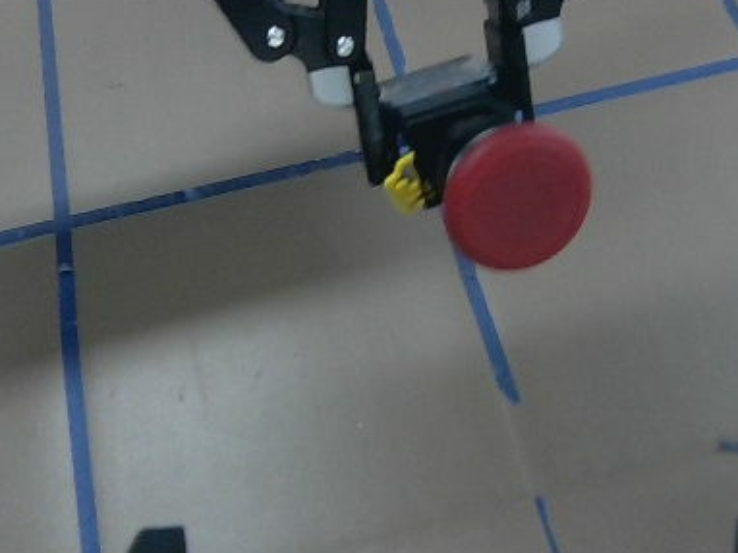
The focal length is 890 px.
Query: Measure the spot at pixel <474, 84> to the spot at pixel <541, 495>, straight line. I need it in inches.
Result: 11.3
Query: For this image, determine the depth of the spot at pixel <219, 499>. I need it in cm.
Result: 48.9
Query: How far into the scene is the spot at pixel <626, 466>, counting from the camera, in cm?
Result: 48.1
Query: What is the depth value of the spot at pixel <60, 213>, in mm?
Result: 574
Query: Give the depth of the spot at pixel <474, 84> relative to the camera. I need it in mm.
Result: 258
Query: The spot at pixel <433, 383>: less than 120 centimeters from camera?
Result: yes
